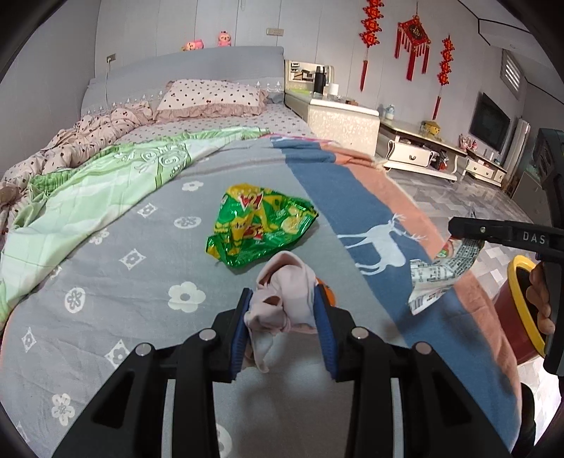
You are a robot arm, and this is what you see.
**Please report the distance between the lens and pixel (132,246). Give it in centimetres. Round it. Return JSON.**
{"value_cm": 29}

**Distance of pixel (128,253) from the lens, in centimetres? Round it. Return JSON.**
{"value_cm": 28}

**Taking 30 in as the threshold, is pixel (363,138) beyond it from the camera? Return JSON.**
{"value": true}

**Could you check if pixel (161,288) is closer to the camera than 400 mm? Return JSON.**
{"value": true}

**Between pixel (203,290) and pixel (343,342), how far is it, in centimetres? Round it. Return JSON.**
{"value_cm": 21}

